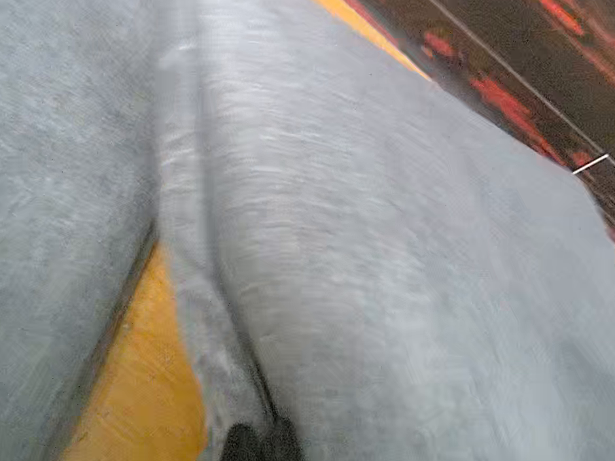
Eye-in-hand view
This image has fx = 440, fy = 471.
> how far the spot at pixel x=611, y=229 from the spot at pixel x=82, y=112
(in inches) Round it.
I'd say 21 inches.
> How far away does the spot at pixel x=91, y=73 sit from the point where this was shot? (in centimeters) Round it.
The depth is 18 centimeters.
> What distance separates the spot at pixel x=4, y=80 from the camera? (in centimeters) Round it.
Roughly 16 centimeters from the viewpoint.
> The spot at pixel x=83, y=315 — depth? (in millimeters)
The depth is 148 millimeters.
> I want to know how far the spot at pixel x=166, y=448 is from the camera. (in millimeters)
That's 157 millimeters.
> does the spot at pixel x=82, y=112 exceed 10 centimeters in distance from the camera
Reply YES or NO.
YES
